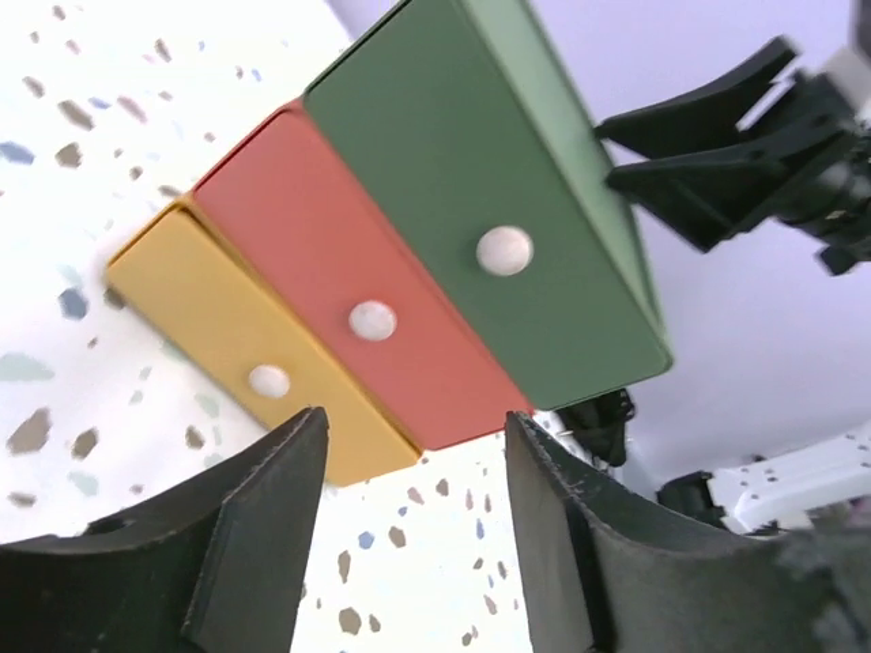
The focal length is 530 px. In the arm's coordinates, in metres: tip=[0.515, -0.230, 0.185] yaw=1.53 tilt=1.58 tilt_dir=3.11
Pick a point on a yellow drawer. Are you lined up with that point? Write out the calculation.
Yellow drawer: pixel (173, 275)
Where the gripper would land if lowered straight down: (119, 554)
Error right in the picture ≈ -0.042 m (measured in the arm's xy plane; from this camera angle, the point appears right of the landing spot)
Error up in the picture ≈ 0.112 m
Picture right, in the arm's axes = (cos(yaw), sin(yaw)) = (cos(1.53), sin(1.53)) = (0.041, 0.999)
Picture up, in the arm's axes = (-sin(yaw), cos(yaw)) = (-0.999, 0.041)
Move = error right · picture right + error up · picture up = -0.042 · (0.041, 0.999) + 0.112 · (-0.999, 0.041) = (-0.114, -0.037) m
New position = tip + move = (0.515, -0.230) + (-0.114, -0.037) = (0.401, -0.267) m
Distance to move = √((-0.114)² + (-0.037)²) = 0.120 m
Lined up (within 0.02 m)? 0.120 ≥ 0.02, so no
